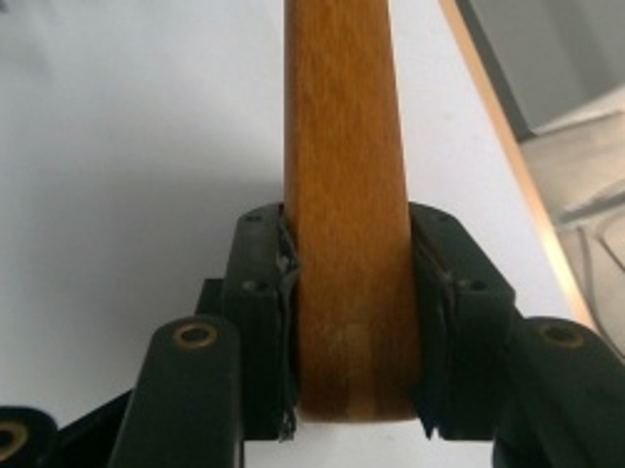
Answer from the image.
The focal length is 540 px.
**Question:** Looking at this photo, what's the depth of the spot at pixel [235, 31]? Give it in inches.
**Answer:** 11.3 inches

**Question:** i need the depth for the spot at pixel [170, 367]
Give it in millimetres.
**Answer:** 67 millimetres

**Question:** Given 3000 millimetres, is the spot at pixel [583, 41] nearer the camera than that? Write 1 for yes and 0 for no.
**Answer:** 1

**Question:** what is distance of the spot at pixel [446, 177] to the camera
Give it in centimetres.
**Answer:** 36.1 centimetres

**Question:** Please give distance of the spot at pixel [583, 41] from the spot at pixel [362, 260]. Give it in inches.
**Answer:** 68.0 inches

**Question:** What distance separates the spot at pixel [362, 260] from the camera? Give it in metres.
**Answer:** 0.095 metres

